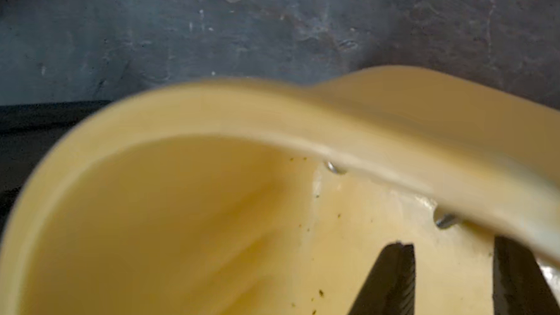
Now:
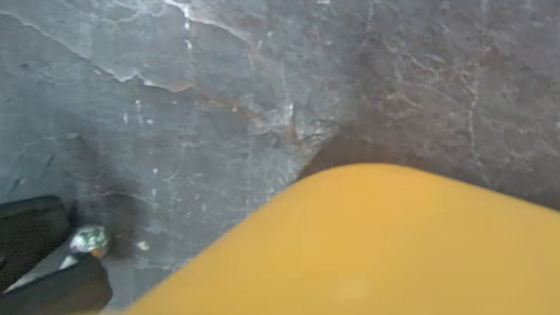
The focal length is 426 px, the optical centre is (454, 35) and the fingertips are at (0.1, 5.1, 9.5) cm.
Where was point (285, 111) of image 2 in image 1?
[325, 19]
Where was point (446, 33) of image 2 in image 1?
out of view
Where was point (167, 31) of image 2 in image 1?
out of view
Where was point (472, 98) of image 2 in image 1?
[490, 7]
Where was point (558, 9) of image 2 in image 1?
out of view
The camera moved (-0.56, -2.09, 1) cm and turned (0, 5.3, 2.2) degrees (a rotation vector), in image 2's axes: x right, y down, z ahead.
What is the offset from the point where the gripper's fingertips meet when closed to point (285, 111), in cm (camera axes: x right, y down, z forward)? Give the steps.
Same point in image 1: (325, 19)
Lens distortion: small
Without the rotation = (325, 19) rotated by (0, -5.3, -2.2) degrees = (280, 24)
Disparity in y = 24 - 111 = -87 px
Pixels from centre = 24 - 35 = -11 px
Depth = (focal length * move down - pixels from centre * move ahead) / disparity = (426 * (-2.09) - (-11) * 1) / (-87) = (-890.34 - (-11)) / (-87) = -879.34 / (-87) = 10.1 cm
Right of the camera = (x - centre x) * depth / focal length = (285 - 454) * 10.1 / 426 = -4.0 cm
Down from the camera = (y - centre y) * depth / focal length = (111 - 35) * 10.1 / 426 = 1.8 cm
From the fingertips = (right, down, depth) - fingertips = (-4.0, 1.8, 10.1) - (0.1, 5.1, 9.5) = (-4.1, -3.3, 0.6) cm
If I closed now, would that point be between the fingertips? no
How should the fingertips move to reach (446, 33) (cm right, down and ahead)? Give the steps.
Same point in image 1: out of view, so can't triangulate
Depth ~ 9.9 cm
Right of the camera = (x - centre x) * depth / focal length = (446 - 454) * 9.9 / 426 = -0.2 cm
Down from the camera = (y - centre y) * depth / focal length = (33 - 35) * 9.9 / 426 = 0.0 cm
From the fingertips = (right, down, depth) - fingertips = (-0.2, 0.0, 9.9) - (0.1, 5.1, 9.5) = (-0.3, -5.1, 0.4) cm
If I closed now, would that point be between the fingertips? no
